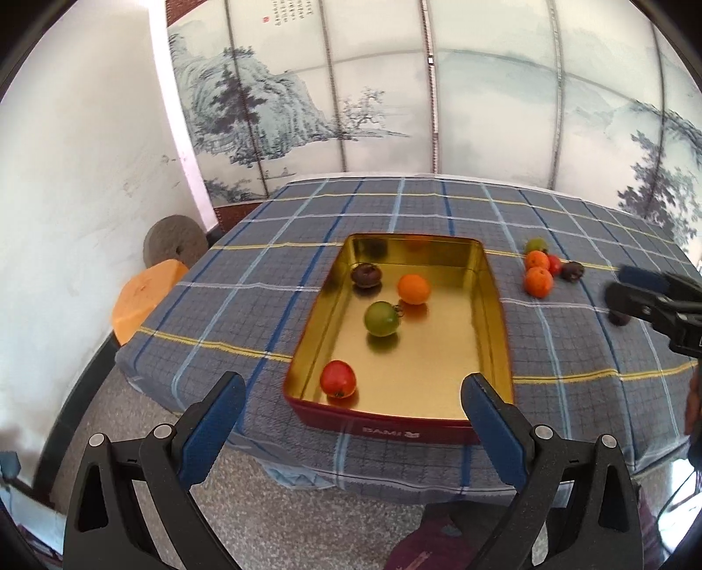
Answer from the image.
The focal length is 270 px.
**Question:** From the camera's view, which side of the red tomato at column 337, row 379 should you push, right or left, to slide it toward the dark fruit at column 572, row 271?
**Answer:** left

**Question:** Of the two upright gridlines in a rule-of-thirds overlay, which one, left or right, is more distant from the gold tin at column 493, row 307?
**Answer:** left

**Question:** If the image is turned a quarter turn clockwise, does the dark fruit at column 572, row 271 end up higher or lower than the red tomato at column 337, row 379?
**Answer:** lower

